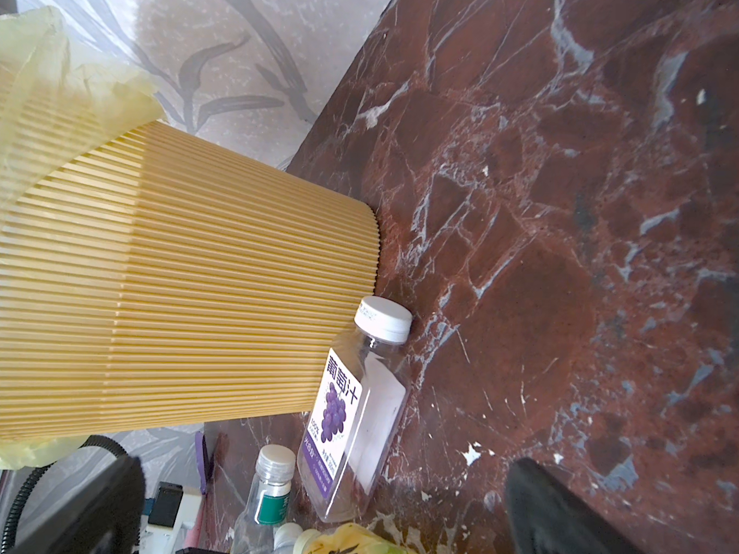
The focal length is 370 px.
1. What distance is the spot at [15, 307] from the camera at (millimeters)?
roughly 175 millimeters
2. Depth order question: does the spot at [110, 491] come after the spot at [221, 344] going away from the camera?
no
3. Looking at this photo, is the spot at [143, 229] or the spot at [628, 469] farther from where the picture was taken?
the spot at [143, 229]
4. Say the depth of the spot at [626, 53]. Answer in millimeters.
roughly 194 millimeters
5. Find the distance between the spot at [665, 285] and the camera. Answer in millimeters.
roughly 172 millimeters
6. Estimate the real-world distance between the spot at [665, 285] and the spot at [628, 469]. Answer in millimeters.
roughly 74 millimeters
